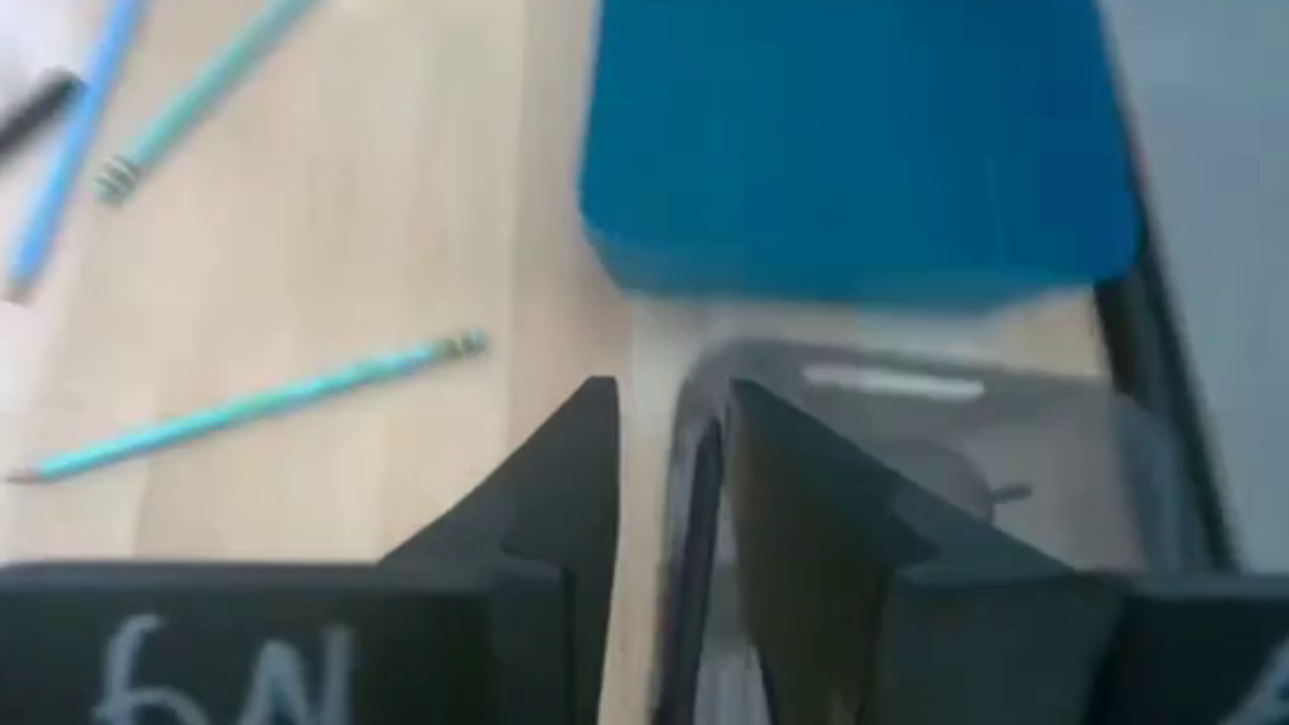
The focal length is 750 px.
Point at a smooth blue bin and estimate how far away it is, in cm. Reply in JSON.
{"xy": [855, 130], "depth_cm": 32.6}
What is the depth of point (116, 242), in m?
0.310
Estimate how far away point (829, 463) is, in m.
0.077
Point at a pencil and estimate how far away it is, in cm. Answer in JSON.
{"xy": [277, 401], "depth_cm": 28.8}
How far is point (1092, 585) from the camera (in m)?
0.037
